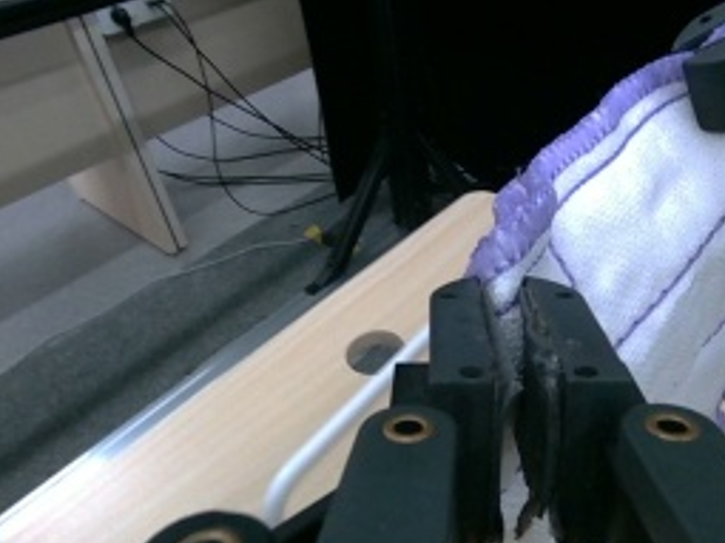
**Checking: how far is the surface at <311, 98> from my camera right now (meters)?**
2.359 m

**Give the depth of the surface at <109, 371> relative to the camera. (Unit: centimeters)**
143.6 cm

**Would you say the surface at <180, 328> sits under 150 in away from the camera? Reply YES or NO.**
YES

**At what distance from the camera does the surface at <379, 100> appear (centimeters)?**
144.5 cm

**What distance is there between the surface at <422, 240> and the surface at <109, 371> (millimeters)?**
1048 mm

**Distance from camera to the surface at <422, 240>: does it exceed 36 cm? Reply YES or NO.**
YES

